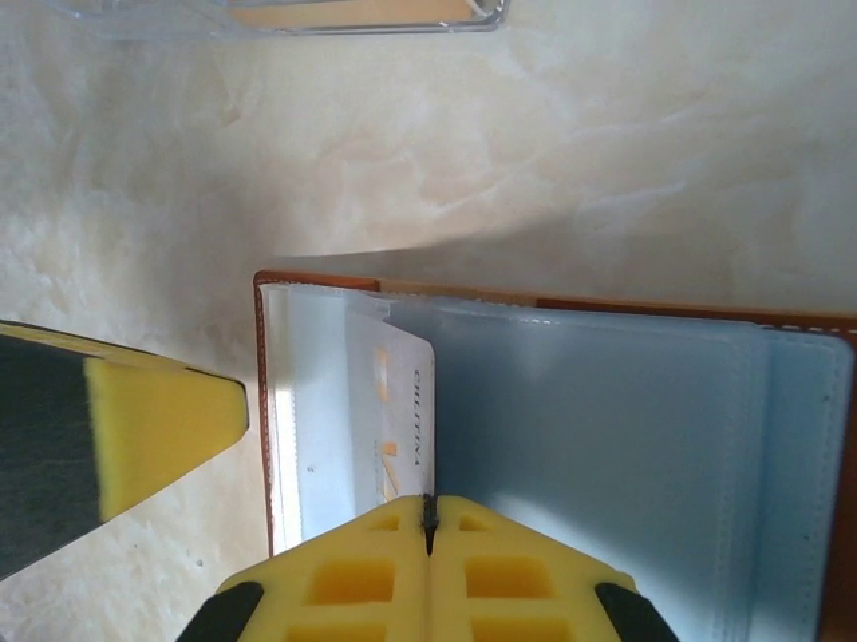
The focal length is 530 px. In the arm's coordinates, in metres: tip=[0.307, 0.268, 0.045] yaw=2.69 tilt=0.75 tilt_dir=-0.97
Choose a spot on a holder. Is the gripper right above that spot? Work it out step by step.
Holder: at (603, 442)
Where the gripper would land: (518, 472)
Error right in the picture ≈ 0.019 m
Error up in the picture ≈ 0.011 m
Picture right, in the arm's axes = (cos(yaw), sin(yaw)) = (cos(2.69), sin(2.69)) = (-0.900, 0.436)
Picture up, in the arm's axes = (-sin(yaw), cos(yaw)) = (-0.436, -0.900)
Move = error right · picture right + error up · picture up = 0.019 · (-0.900, 0.436) + 0.011 · (-0.436, -0.900) = (-0.022, -0.002) m
Goal = tip + move = (0.307, 0.268) + (-0.022, -0.002) = (0.285, 0.266) m
Length of the move = √((-0.022)² + (-0.002)²) = 0.022 m
Lined up (within 0.02 m)? 0.022 ≥ 0.02, so no
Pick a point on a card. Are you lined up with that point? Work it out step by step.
Card: at (395, 415)
Where the gripper would land: (518, 472)
Error right in the picture ≈ -0.028 m
Error up in the picture ≈ 0.011 m
Picture right, in the arm's axes = (cos(yaw), sin(yaw)) = (cos(2.69), sin(2.69)) = (-0.900, 0.436)
Picture up, in the arm's axes = (-sin(yaw), cos(yaw)) = (-0.436, -0.900)
Move = error right · picture right + error up · picture up = -0.028 · (-0.900, 0.436) + 0.011 · (-0.436, -0.900) = (0.020, -0.022) m
Goal = tip + move = (0.307, 0.268) + (0.020, -0.022) = (0.327, 0.246) m
Length of the move = √(0.020² + (-0.022)²) = 0.030 m
Lined up (within 0.02 m)? 0.030 ≥ 0.02, so no
